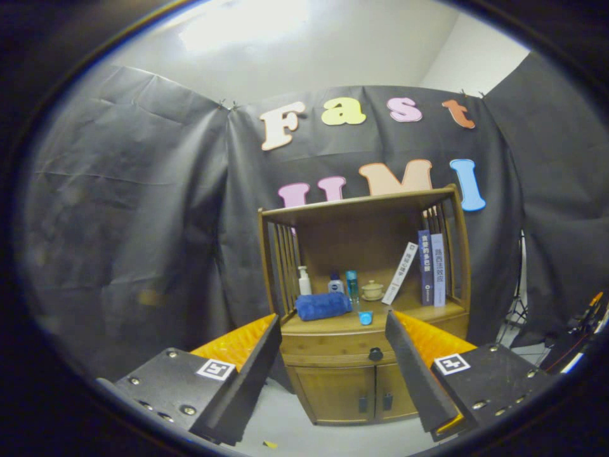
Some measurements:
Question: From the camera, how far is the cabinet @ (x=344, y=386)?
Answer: 44.2 cm

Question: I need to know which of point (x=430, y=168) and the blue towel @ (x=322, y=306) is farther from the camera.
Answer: Point (x=430, y=168)

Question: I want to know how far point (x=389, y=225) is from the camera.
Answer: 81.8 cm

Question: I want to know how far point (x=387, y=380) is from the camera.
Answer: 41.2 cm

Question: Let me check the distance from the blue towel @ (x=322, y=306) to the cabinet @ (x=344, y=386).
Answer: 31.9 cm

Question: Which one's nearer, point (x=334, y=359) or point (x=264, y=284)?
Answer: Point (x=334, y=359)

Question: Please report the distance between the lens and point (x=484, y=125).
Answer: 79.8 cm

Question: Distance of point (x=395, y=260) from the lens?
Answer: 79.3 cm

